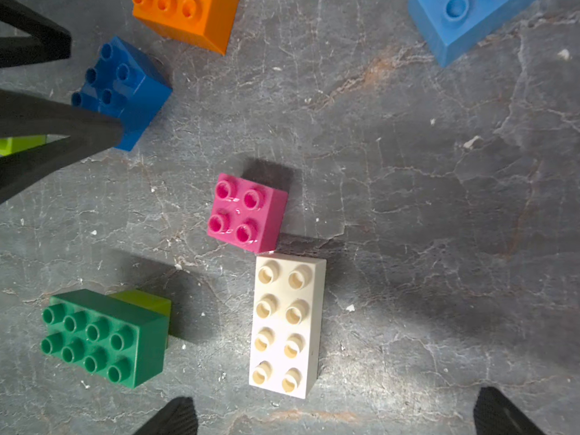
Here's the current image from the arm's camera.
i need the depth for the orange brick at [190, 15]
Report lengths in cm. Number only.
15.5
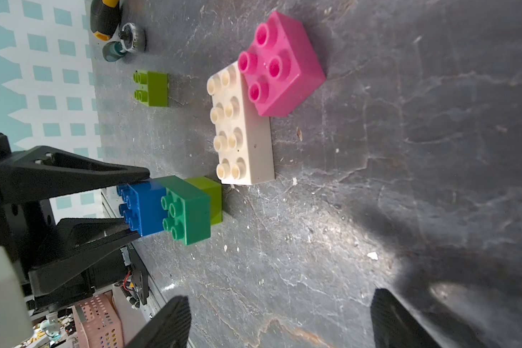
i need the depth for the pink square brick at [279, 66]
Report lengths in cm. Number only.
10.4
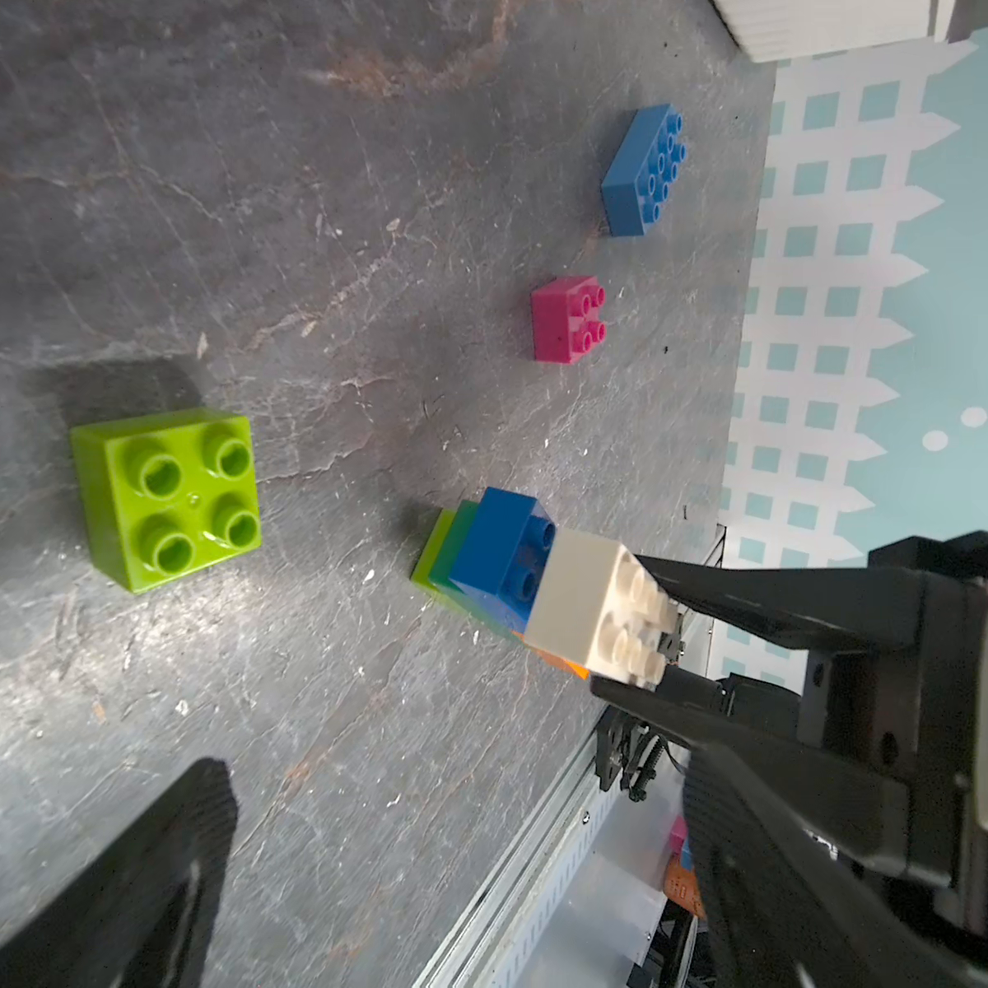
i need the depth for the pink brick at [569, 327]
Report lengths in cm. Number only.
25.7
